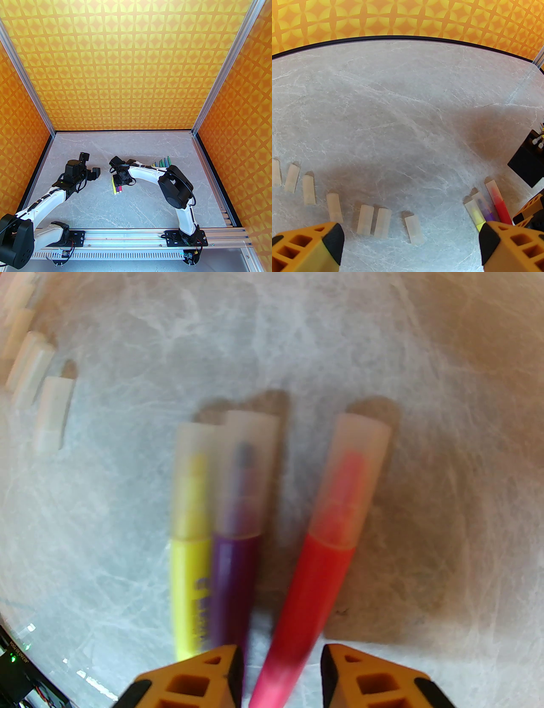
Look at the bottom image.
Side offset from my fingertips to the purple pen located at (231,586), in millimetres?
left 16 mm
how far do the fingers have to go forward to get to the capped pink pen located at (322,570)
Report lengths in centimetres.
0.5 cm
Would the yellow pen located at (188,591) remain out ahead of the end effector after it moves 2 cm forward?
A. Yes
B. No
B
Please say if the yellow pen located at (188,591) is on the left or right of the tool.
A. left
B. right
A
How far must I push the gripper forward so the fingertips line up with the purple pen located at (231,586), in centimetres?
0.9 cm
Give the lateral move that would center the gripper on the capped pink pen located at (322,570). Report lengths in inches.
right 0.5 in
